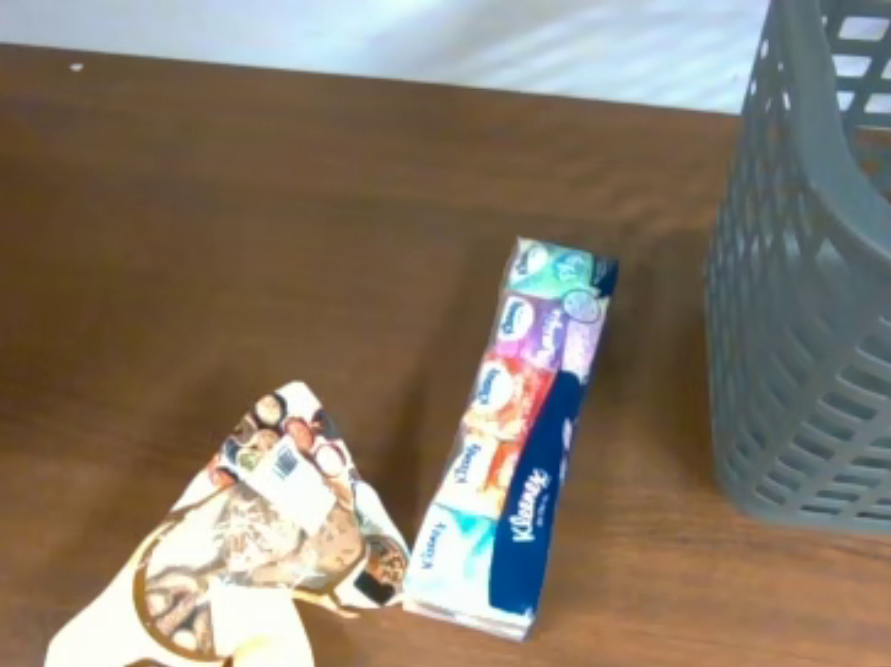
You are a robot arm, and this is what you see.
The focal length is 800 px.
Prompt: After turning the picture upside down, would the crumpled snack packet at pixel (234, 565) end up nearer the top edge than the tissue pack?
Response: yes

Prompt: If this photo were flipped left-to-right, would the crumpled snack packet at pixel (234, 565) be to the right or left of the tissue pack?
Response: right

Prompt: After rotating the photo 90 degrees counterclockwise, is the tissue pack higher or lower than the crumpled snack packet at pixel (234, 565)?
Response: higher

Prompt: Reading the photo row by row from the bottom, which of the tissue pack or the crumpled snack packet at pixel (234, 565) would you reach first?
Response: the crumpled snack packet

